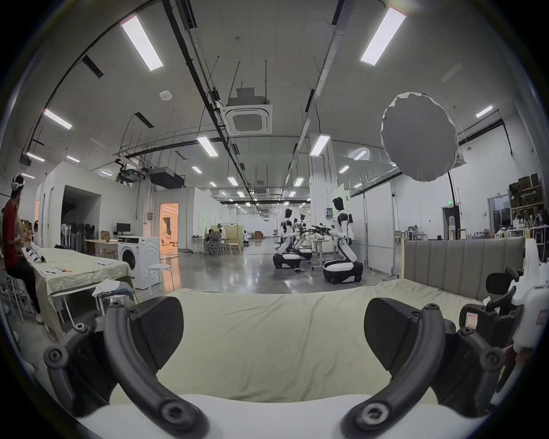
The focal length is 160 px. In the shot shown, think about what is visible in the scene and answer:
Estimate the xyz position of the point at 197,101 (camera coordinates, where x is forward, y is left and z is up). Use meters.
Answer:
(4.118, 2.600, 4.008)

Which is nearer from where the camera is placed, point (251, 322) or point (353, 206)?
point (251, 322)

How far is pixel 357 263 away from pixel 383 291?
72.00 inches

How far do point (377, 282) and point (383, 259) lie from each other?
0.65m

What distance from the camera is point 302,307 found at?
2.940ft

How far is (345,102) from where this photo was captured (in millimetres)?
4348

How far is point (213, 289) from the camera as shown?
262.3cm

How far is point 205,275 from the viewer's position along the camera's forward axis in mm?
3536

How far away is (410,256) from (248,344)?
1.41 metres

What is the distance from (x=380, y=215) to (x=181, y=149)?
8.76 m

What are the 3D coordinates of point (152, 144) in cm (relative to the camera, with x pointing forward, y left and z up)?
(575.4, 580.8, 361.4)

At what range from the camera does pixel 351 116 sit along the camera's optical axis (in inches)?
197.51

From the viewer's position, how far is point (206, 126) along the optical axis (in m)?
5.40

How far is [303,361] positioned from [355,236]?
411.0 centimetres

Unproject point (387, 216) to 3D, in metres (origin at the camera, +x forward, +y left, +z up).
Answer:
(2.620, -2.157, 0.071)

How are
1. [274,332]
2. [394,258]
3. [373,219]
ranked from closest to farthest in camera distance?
[274,332]
[394,258]
[373,219]

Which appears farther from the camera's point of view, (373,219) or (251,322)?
(373,219)

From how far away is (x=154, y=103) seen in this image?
361.5 cm

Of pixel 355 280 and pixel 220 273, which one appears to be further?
pixel 220 273

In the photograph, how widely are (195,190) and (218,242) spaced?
2.76 metres

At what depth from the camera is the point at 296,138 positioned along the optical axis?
271.88 inches

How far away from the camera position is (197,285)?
276.4 cm

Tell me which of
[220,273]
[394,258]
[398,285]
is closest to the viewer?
[398,285]
